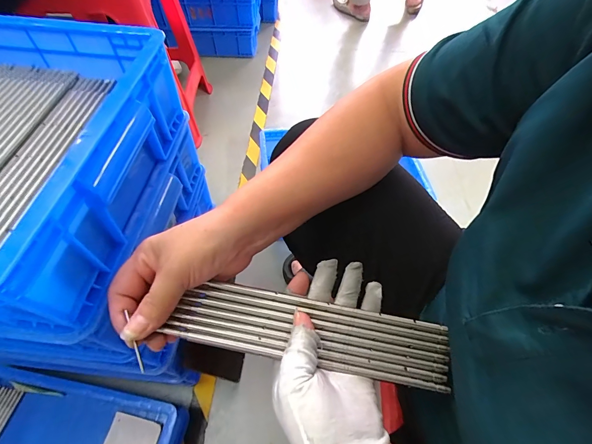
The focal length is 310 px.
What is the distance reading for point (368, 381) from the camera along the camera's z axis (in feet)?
0.831

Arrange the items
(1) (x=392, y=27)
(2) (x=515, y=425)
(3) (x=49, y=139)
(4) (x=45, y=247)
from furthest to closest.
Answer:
1. (1) (x=392, y=27)
2. (3) (x=49, y=139)
3. (4) (x=45, y=247)
4. (2) (x=515, y=425)

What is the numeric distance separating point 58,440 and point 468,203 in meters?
1.058

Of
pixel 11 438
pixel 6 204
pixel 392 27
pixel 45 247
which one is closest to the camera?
pixel 45 247

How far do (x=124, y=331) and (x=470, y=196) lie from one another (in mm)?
883

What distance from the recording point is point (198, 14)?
110.4cm

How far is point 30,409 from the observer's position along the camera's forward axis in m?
0.557

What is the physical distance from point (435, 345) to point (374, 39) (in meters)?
1.574

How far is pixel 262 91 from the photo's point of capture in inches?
42.99

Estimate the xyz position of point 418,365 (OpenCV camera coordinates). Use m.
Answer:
(0.107, 0.125, 0.269)

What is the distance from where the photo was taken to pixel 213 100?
1.146 metres

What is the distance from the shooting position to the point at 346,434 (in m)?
0.212

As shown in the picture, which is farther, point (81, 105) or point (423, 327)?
point (81, 105)

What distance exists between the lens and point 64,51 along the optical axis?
1.128ft

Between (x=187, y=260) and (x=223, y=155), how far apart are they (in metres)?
0.748

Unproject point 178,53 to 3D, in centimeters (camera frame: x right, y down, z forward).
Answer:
(-38.7, -55.6, 101.3)

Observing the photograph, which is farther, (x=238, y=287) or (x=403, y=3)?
(x=403, y=3)

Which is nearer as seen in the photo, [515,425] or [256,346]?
[515,425]

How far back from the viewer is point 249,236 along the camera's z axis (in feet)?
0.871

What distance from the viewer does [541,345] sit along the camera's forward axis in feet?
0.492

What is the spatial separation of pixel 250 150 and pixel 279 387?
82.2 centimetres

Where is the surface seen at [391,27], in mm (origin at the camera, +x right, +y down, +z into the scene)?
(453, -924, 1462)

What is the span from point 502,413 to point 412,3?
1726 millimetres
